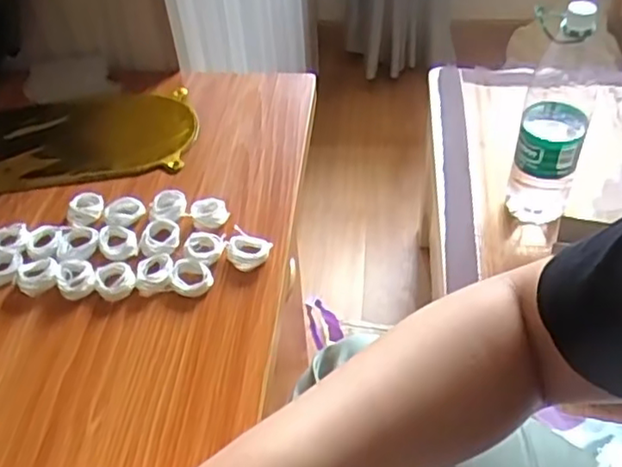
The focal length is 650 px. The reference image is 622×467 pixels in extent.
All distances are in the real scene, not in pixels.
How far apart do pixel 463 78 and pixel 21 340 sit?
940 millimetres

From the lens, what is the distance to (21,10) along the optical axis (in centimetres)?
62.2

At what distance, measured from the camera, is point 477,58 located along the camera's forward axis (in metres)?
2.239

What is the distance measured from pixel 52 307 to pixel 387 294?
1023 mm

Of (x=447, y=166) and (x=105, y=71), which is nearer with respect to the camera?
(x=105, y=71)

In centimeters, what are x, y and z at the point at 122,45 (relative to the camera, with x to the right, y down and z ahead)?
(-18.6, -18.6, 64.6)

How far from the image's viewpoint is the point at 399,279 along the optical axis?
1.409 metres

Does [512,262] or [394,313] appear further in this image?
[394,313]

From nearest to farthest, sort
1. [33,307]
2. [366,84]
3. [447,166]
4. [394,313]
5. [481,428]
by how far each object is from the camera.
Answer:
[481,428] → [33,307] → [447,166] → [394,313] → [366,84]

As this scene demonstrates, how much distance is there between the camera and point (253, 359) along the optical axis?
16.54 inches

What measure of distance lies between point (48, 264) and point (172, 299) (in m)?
0.099

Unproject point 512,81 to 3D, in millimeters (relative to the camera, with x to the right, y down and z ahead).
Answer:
(362, -274, 1175)

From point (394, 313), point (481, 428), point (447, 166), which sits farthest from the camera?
point (394, 313)

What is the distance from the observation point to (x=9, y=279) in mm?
475

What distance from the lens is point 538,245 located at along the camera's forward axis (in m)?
0.951

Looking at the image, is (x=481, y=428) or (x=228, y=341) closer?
(x=481, y=428)

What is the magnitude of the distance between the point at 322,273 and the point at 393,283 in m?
0.155

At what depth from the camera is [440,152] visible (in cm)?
109.8

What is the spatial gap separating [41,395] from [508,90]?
3.332 feet

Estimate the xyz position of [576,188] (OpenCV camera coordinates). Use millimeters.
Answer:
(385, -66, 946)

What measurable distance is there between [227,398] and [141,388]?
0.055 m

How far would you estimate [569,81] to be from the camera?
3.602ft

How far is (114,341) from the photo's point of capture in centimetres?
43.4
